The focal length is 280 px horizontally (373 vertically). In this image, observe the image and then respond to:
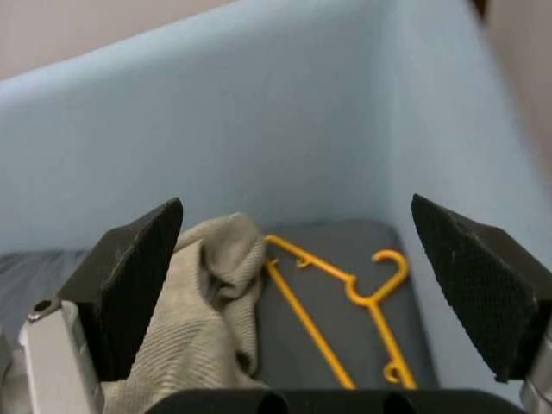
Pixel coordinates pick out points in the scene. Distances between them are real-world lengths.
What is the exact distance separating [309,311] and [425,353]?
0.579 feet

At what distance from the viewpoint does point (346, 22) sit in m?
0.499

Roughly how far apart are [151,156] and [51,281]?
0.407 metres

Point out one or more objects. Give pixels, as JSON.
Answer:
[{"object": "garment", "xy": [194, 301]}]

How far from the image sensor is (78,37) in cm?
74.0

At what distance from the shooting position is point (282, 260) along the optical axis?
54.5cm

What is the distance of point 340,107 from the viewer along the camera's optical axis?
0.558 meters

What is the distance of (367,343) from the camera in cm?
41.8

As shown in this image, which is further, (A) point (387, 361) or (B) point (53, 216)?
(B) point (53, 216)

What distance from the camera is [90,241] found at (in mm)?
868

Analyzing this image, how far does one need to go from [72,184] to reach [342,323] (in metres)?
0.782

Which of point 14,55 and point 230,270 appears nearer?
point 230,270

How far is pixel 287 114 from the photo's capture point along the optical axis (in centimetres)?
58.5

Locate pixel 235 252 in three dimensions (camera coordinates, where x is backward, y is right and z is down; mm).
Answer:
(-476, -63, 55)

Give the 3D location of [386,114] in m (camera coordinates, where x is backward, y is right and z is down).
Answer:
(-0.541, 0.220, -0.137)

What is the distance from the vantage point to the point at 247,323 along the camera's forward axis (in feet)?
1.449

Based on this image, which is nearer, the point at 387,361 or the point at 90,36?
the point at 387,361

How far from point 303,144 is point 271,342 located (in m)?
0.316
